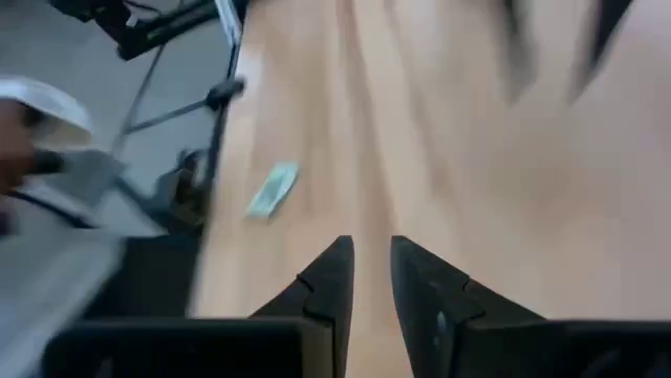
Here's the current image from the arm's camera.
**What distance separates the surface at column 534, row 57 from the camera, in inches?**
About 11.6 in from the camera.

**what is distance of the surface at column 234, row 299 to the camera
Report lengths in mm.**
I'd say 282 mm.

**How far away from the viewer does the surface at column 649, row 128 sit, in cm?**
22.7 cm from the camera.

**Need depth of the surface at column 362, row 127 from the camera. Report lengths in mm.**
That's 327 mm.

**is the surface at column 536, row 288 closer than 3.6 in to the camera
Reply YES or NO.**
NO

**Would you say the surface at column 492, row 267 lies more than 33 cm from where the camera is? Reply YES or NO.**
NO

